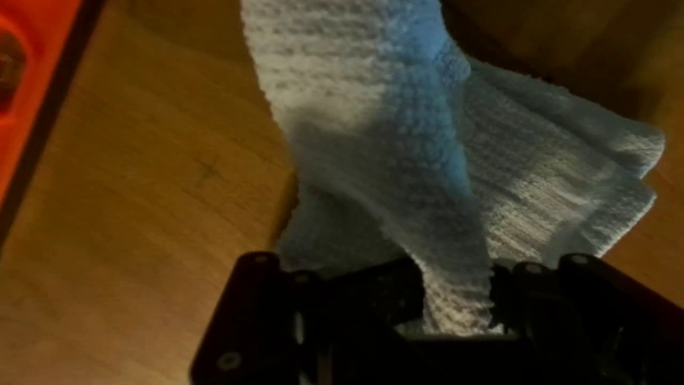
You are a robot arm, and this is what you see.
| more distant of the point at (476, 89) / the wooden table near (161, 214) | the wooden table near (161, 214) |
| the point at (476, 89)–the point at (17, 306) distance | 25 cm |
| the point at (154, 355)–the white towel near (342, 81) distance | 18 cm |
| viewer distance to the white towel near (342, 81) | 13 cm |
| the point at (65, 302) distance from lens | 20 cm |
